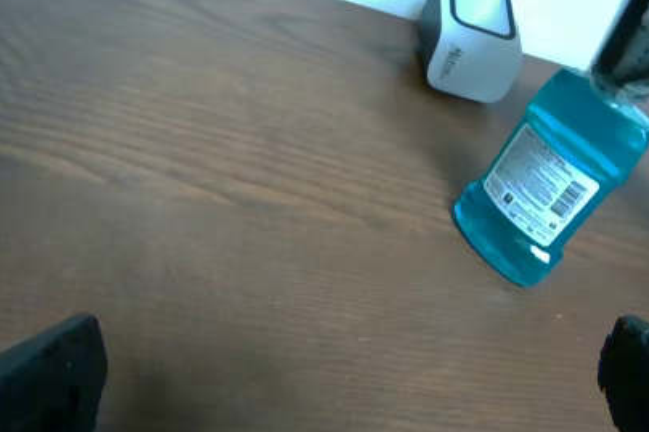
i need the depth for the white scanner near <469, 32>
Answer in mm. Tell me briefly.
I'd estimate 481 mm.
does the tool need to go right to center on the white scanner near <469, 32>
yes
Is the gap between the fingertips and the blue mouthwash bottle near <548, 193> smaller than 340 mm?
yes
